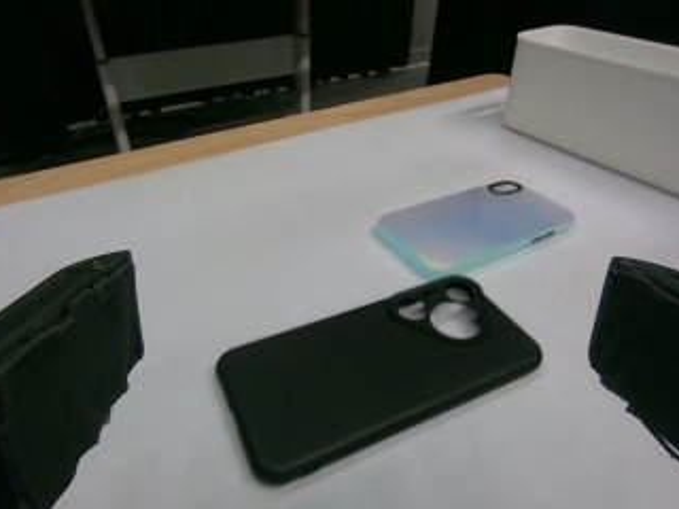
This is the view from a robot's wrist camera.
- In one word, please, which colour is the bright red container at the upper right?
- White
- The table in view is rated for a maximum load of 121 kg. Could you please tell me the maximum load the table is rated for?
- It is 121 kg.
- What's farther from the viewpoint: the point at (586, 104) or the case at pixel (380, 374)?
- the point at (586, 104)
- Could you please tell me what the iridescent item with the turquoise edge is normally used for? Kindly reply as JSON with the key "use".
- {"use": "protecting a phone from scratches and drops"}
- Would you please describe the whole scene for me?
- Two phone cases lie on a pale surface with a light wooden edge: a black one in front and an iridescent one with a turquoise rim behind it. A long white container stands at the upper right, and the background is mostly dark. Parts of two dark gripper fingers show at the left and right edges.
